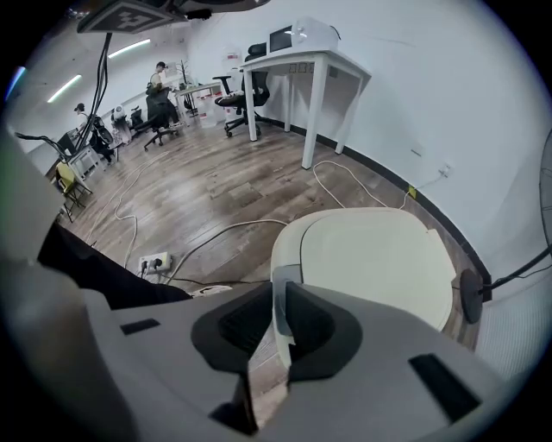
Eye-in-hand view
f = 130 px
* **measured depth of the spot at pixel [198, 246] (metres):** 0.582
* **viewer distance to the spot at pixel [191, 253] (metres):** 0.559
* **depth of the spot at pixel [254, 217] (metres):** 0.690
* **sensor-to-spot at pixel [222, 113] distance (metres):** 1.911
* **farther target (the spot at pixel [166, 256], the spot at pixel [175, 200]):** spot at pixel [175, 200]
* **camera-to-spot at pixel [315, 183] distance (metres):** 0.871
